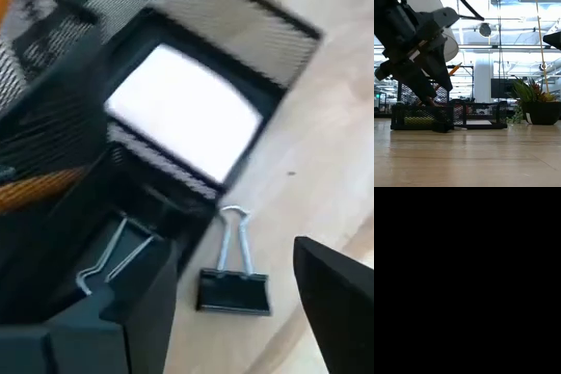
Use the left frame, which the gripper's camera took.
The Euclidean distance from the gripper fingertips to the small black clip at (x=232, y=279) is 0.06 meters.
